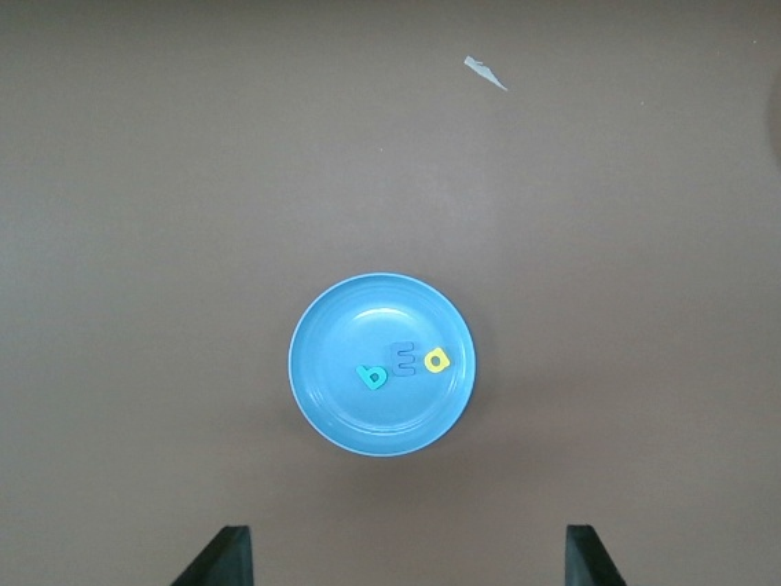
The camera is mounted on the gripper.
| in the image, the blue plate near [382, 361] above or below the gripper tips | above |
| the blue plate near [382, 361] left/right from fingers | left by 57 mm |
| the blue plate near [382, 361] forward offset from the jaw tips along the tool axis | 421 mm |
